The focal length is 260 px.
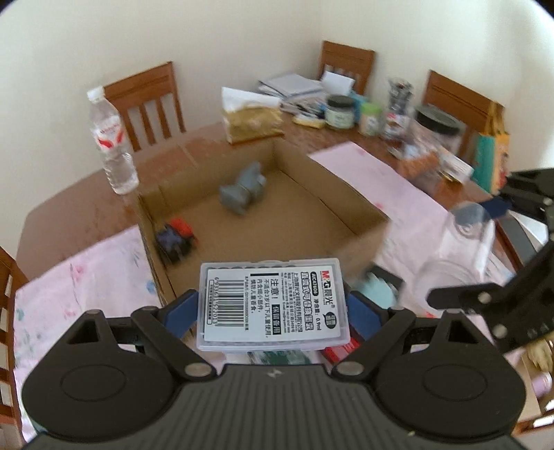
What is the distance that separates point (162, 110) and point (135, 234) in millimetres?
937

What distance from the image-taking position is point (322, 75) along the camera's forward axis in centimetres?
133.9

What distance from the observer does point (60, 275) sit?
31.5 centimetres

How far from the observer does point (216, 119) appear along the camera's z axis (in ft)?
4.222

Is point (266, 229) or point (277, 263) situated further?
point (266, 229)

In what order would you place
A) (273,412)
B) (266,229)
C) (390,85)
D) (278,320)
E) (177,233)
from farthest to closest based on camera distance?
(390,85) > (266,229) > (177,233) > (278,320) > (273,412)

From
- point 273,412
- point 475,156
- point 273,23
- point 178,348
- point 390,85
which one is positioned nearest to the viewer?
point 273,412

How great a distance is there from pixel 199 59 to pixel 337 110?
0.897 meters

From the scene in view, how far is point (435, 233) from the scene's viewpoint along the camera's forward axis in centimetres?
35.1

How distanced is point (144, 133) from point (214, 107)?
15.88 inches

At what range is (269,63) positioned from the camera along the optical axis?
1234 millimetres

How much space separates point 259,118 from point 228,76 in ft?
2.859

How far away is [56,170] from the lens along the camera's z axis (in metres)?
0.896

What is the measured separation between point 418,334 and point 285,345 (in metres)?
0.071

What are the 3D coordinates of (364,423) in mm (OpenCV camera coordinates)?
(19, 39, 40)

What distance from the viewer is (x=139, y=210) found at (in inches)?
12.16

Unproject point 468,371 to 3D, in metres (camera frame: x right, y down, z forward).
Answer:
(0.052, 0.037, 0.047)

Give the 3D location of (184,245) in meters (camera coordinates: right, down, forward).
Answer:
(-0.113, 0.016, 0.312)

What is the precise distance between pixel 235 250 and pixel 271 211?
0.086 meters

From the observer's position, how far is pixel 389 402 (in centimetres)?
4.4

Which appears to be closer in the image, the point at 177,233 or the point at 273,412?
the point at 273,412

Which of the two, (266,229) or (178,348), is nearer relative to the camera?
(178,348)

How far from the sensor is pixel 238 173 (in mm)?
415
